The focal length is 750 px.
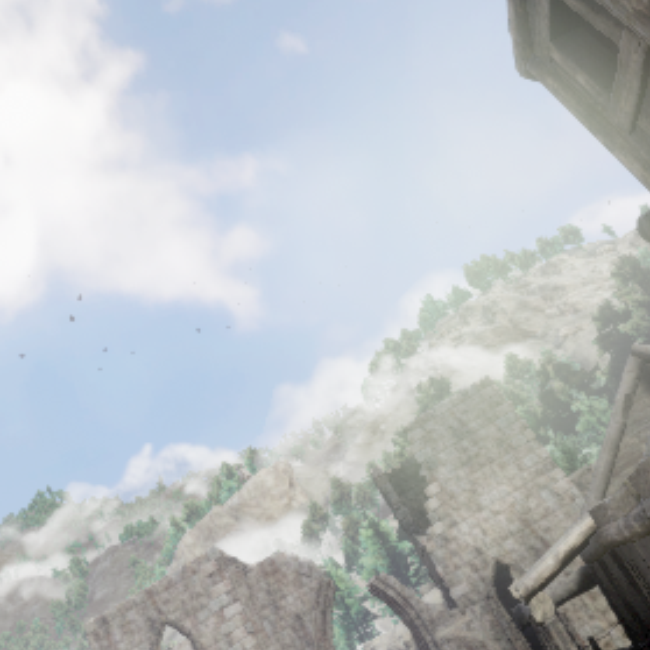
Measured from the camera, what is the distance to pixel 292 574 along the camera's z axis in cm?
3100

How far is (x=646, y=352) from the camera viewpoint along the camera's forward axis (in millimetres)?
24310

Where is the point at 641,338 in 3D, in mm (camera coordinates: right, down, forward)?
(23783, 176, 63051)

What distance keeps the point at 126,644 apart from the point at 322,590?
7819 millimetres

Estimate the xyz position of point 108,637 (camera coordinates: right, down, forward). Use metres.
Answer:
(-8.70, 11.77, 30.53)

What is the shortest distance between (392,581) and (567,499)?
718 cm

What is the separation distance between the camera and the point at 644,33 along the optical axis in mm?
6844

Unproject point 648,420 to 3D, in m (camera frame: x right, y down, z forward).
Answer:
(9.17, 2.41, 24.31)

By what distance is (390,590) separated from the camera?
99.6 feet

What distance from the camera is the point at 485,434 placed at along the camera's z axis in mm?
32170

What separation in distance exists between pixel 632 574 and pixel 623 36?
1419cm

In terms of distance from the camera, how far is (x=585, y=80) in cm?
850

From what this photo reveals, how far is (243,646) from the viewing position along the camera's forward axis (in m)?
29.8

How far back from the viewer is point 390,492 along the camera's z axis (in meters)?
35.7

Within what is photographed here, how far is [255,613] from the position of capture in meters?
30.5

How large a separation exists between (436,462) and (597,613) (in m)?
6.99

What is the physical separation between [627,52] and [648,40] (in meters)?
0.74
